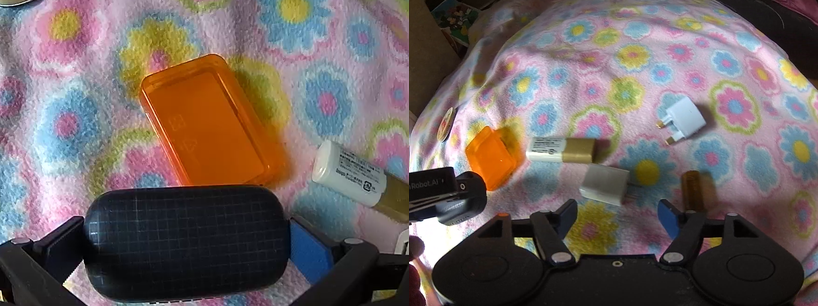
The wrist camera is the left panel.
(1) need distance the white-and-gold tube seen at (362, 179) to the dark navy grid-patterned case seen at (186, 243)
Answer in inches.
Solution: approximately 5.4 inches
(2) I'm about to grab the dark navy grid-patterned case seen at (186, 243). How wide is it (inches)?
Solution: approximately 1.7 inches
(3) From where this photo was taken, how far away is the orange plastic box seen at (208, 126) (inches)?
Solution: approximately 7.8 inches
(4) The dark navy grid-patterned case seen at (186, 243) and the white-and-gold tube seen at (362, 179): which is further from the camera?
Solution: the white-and-gold tube
